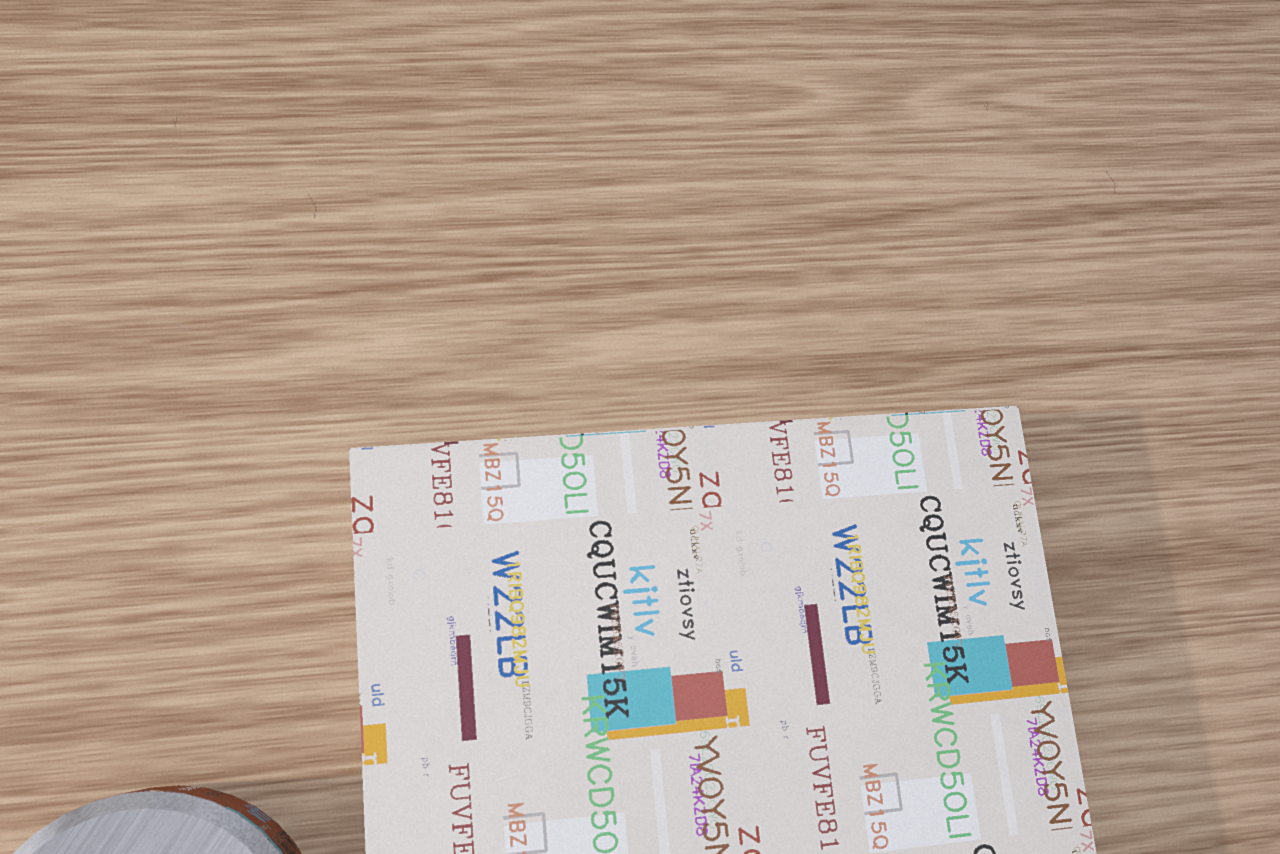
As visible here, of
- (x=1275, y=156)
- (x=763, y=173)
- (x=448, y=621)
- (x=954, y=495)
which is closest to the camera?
(x=448, y=621)

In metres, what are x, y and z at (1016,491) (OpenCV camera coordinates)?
(0.115, 0.020, 0.360)

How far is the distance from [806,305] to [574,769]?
6.63 inches

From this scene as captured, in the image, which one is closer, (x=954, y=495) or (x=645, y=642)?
(x=645, y=642)

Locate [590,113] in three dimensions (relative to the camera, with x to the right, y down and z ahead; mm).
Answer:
(-17, -106, 400)

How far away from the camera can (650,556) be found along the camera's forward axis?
0.340 metres

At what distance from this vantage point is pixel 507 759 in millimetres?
322

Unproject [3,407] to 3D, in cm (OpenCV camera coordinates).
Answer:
(-19.0, -0.6, 35.1)

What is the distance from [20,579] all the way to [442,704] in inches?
5.11

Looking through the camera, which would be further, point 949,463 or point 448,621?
point 949,463

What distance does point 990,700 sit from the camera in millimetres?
343

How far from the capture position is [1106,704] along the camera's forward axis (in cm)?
37.4

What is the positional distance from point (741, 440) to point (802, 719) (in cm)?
8.3

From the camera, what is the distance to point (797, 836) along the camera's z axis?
0.327 metres

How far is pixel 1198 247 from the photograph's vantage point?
41.8 cm

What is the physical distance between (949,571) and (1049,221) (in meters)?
0.140

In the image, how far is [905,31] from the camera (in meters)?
0.424

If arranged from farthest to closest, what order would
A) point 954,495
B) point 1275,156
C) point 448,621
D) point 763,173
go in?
point 1275,156, point 763,173, point 954,495, point 448,621

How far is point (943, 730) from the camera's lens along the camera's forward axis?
34.0cm

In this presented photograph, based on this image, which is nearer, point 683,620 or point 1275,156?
point 683,620

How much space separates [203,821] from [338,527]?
0.092 metres

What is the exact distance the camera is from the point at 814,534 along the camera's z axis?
34.8 cm

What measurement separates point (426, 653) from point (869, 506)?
13.6 cm
